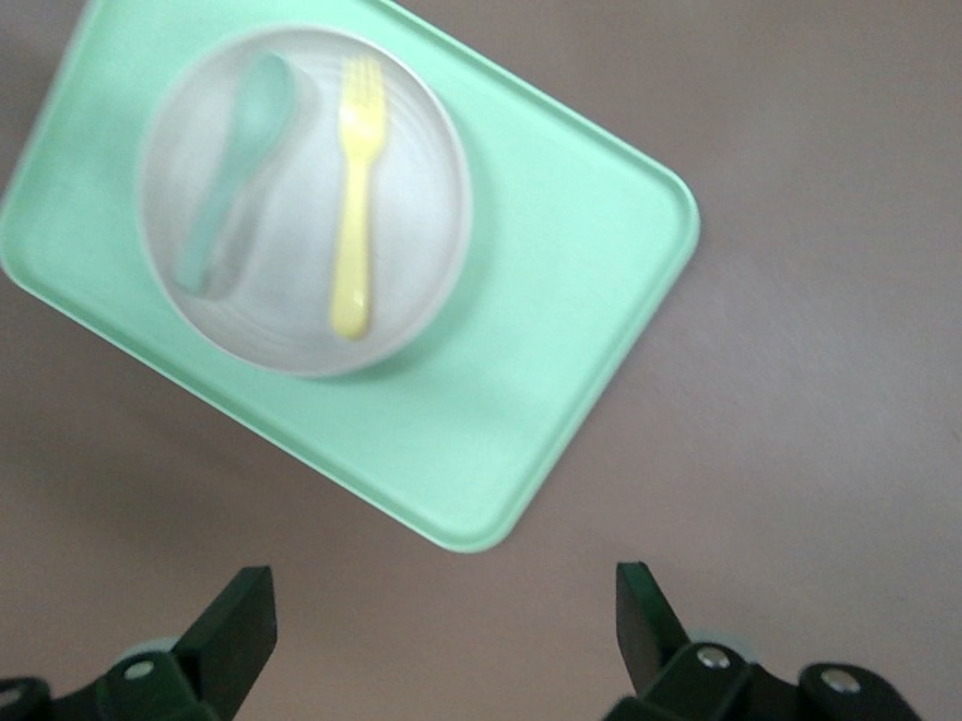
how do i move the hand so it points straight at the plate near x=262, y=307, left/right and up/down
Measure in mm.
128 millimetres left; 71 millimetres up
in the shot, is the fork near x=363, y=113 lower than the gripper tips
no
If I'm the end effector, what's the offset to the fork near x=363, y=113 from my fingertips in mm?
60 millimetres left; 186 millimetres up; 204 millimetres forward
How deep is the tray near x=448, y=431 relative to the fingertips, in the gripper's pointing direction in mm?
205 millimetres
